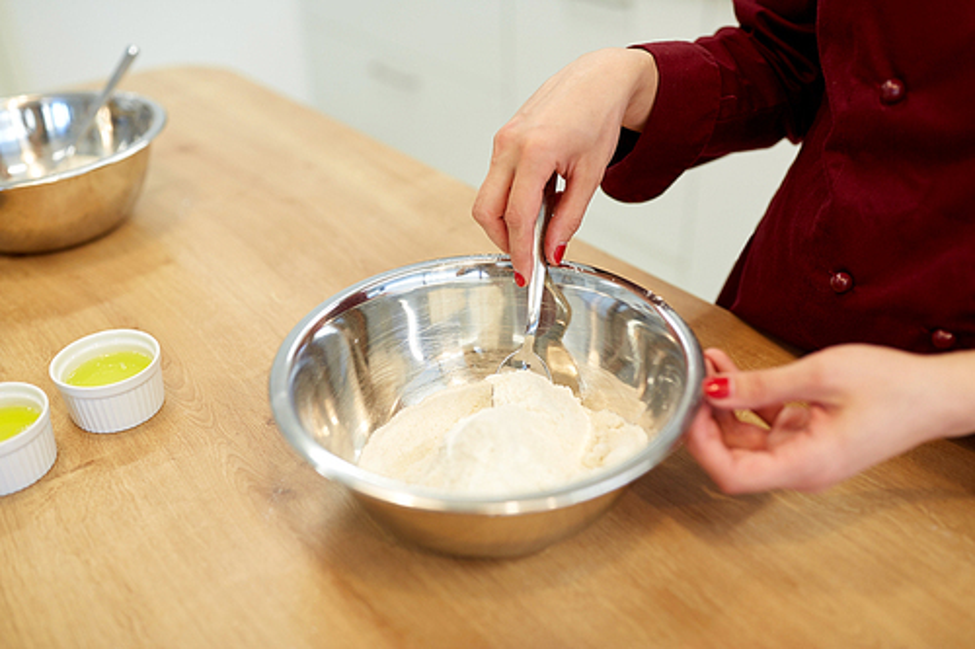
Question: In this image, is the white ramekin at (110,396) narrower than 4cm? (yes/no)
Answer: No

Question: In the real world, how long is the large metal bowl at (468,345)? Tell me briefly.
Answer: close to 26.1cm

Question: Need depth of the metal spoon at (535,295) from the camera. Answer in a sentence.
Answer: It's about 71.8cm away.

